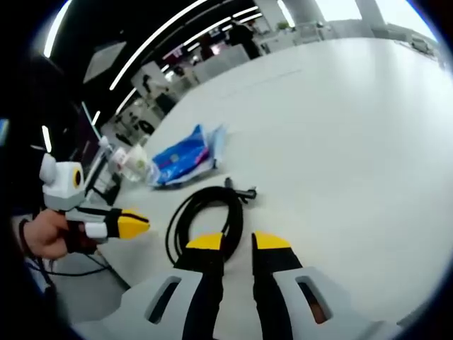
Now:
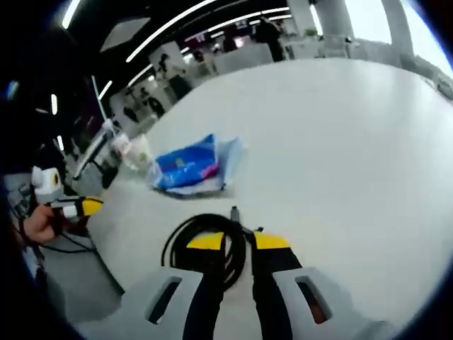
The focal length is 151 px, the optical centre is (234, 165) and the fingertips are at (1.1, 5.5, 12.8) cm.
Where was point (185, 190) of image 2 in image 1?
[182, 179]
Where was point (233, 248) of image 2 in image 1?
[230, 217]
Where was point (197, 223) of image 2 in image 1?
[196, 200]
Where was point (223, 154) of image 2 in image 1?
[211, 140]
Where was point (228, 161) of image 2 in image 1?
[216, 143]
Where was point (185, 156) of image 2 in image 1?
[178, 151]
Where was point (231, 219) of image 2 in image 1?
[225, 187]
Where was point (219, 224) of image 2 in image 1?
[216, 195]
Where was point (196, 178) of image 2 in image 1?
[190, 166]
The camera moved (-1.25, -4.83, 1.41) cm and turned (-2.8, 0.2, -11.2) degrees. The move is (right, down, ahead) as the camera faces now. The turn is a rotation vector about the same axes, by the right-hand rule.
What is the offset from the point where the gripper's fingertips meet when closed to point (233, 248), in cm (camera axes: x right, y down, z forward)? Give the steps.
Same point in image 1: (230, 217)
Lens distortion: too large to triangulate
Estimated depth ≈ 14.4 cm
Right of the camera ≈ 0.0 cm
Down from the camera ≈ 8.8 cm
From the fingertips = (right, down, depth) - fingertips = (0.0, 8.8, 14.4) - (1.1, 5.5, 12.8) = (-1.1, 3.3, 1.6) cm
Between the fingers? no
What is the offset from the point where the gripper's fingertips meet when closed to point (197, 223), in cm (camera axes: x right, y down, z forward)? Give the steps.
Same point in image 1: (196, 200)
Lens distortion: too large to triangulate
Estimated depth ≈ 18.3 cm
Right of the camera ≈ -4.8 cm
Down from the camera ≈ 7.5 cm
From the fingertips = (right, down, depth) - fingertips = (-4.8, 7.5, 18.3) - (1.1, 5.5, 12.8) = (-5.9, 2.0, 5.5) cm
Between the fingers? no
